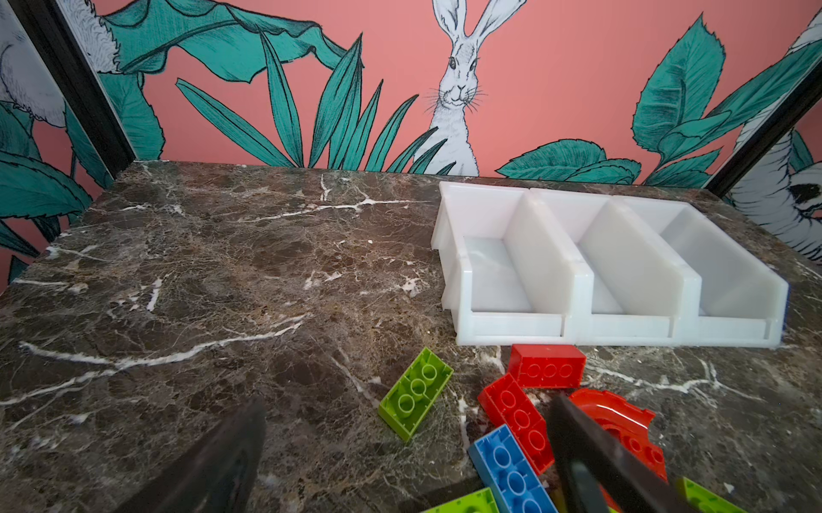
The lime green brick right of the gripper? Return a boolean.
True

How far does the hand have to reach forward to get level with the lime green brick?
About 9.7 centimeters

